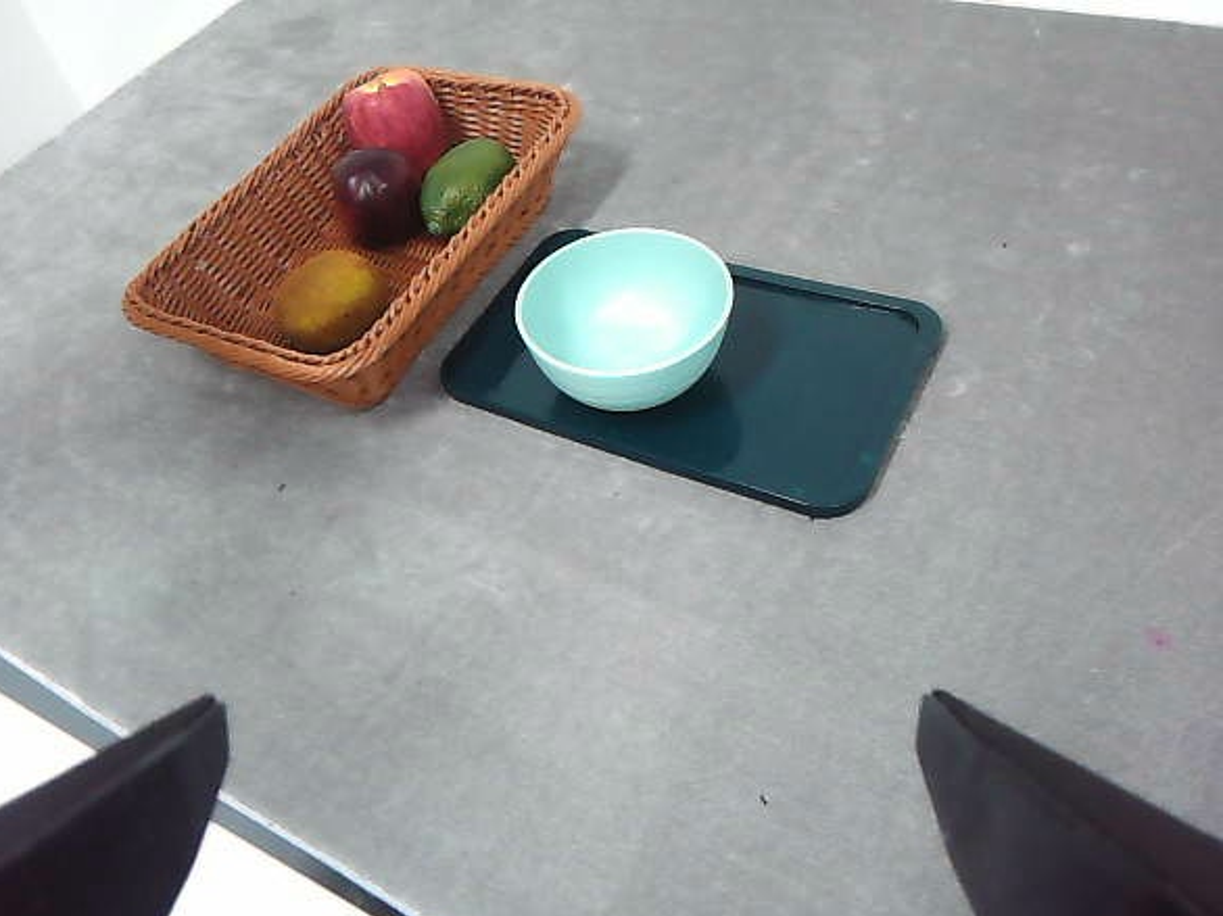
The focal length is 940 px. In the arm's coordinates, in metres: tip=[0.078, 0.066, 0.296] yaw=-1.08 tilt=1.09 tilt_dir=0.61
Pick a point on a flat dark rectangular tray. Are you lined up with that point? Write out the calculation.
Flat dark rectangular tray: at (827, 399)
Spot straight below the gripper: below the image
Offset right in the image ≈ 0.087 m
Offset up in the image ≈ 0.326 m
Image right, in the arm's axes = (cos(yaw), sin(yaw)) = (cos(-1.08), sin(-1.08)) = (0.471, -0.882)
Image up, in the arm's axes = (-sin(yaw), cos(yaw)) = (0.882, 0.471)
Move = offset right × image right + offset up × image up = 0.087 × (0.471, -0.882) + 0.326 × (0.882, 0.471) = (0.329, 0.077) m
New position = tip + move = (0.078, 0.066) + (0.329, 0.077) = (0.407, 0.143) m
Distance to move = √(0.329² + 0.077²) = 0.338 m
Lined up (within 0.02 m)? 0.338 ≥ 0.02, so no
